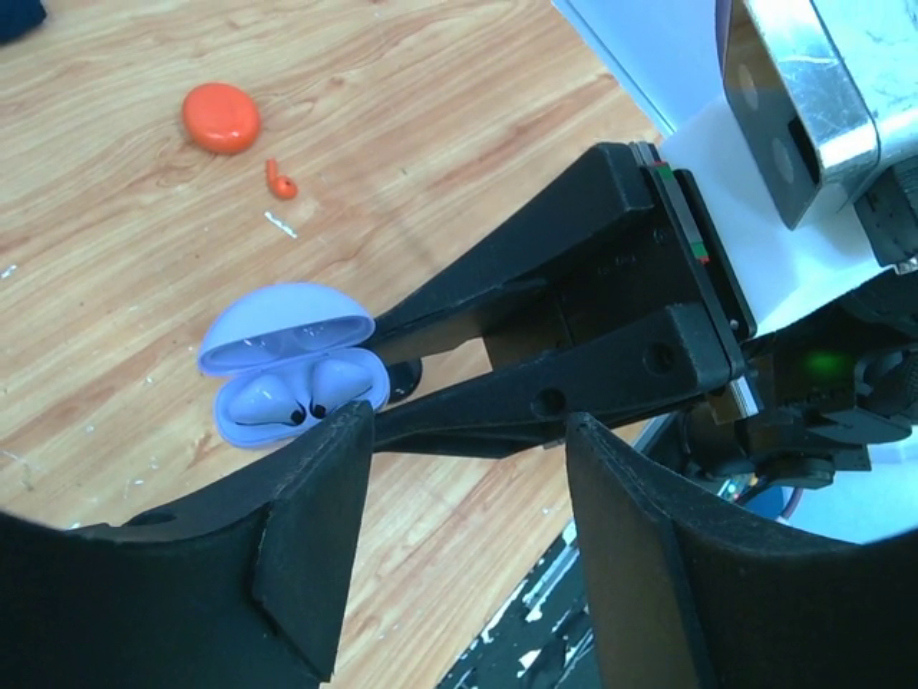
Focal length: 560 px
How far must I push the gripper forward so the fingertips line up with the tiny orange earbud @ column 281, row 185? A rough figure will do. Close to 25 centimetres.
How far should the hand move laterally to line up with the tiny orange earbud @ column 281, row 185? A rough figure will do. From here, 13 centimetres to the left.
